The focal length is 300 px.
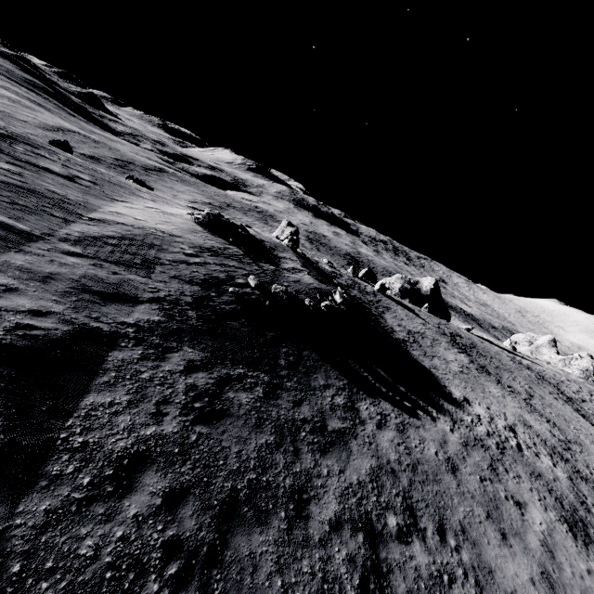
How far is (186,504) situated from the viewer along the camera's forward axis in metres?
5.79

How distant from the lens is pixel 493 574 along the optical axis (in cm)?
864

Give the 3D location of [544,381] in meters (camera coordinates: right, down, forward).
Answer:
(33.08, 11.36, 39.72)

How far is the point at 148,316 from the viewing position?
10547mm

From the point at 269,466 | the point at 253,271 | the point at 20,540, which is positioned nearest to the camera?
the point at 20,540

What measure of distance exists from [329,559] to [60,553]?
5236 mm

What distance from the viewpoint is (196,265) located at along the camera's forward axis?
1580 cm

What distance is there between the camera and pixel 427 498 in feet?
33.3

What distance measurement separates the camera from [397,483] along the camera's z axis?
10.1 meters

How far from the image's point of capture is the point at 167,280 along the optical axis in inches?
531

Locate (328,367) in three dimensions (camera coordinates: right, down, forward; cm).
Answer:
(154, 347, 1469)

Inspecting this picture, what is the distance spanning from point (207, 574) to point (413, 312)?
3800 cm

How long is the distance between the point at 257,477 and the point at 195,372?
3.68 metres

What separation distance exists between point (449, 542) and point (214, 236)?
1966cm

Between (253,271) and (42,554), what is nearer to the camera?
(42,554)

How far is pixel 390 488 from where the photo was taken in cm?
969

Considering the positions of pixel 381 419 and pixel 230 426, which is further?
pixel 381 419

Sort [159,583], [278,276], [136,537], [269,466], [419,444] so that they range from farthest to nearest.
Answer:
1. [278,276]
2. [419,444]
3. [269,466]
4. [136,537]
5. [159,583]

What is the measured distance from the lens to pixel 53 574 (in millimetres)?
4004

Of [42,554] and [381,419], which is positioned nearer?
[42,554]

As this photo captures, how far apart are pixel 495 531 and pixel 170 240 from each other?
1908 cm

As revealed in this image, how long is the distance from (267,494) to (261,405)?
2.98 metres

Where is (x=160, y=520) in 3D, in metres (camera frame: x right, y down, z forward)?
(-2.45, 3.99, 5.30)
